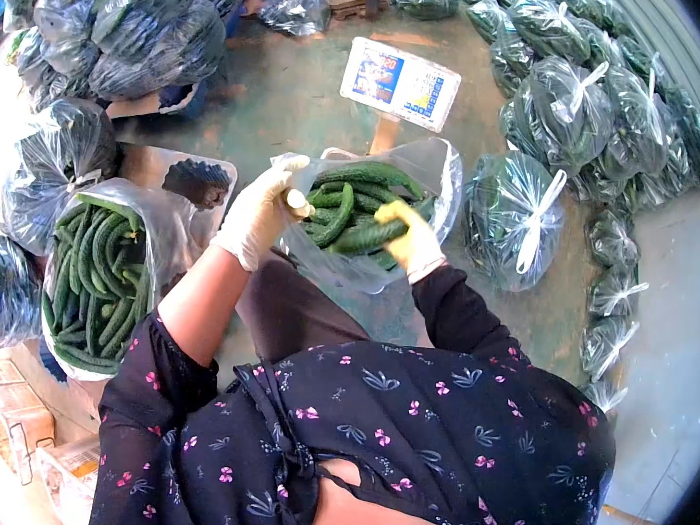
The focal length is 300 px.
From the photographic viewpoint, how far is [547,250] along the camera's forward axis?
2.102ft

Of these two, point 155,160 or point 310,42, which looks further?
point 310,42

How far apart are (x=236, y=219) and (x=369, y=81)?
17.54 inches

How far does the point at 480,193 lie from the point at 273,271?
569 millimetres

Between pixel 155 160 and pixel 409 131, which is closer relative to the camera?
pixel 155 160

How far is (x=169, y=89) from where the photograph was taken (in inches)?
30.94

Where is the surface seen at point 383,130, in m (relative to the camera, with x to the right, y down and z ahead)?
(0.107, -0.378, 0.788)

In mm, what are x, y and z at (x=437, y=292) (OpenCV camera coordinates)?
(130, 44, 420)

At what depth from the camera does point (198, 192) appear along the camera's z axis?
0.842 metres

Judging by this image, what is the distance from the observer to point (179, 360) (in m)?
0.238

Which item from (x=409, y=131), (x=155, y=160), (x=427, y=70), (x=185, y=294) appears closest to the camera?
(x=185, y=294)

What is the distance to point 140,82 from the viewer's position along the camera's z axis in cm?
64.9

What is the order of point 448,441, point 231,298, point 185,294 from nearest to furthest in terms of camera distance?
point 448,441 < point 185,294 < point 231,298

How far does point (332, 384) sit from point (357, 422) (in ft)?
0.136

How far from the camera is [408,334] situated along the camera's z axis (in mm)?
865

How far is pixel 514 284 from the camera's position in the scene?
68.0 cm

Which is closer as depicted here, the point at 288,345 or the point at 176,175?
the point at 288,345

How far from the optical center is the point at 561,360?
35.86 inches

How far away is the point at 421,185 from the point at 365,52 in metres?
0.352

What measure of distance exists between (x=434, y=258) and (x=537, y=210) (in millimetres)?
376

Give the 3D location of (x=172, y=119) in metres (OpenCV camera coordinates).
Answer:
(-0.709, -0.591, 0.938)

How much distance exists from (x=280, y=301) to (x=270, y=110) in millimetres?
842

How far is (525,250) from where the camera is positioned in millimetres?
600
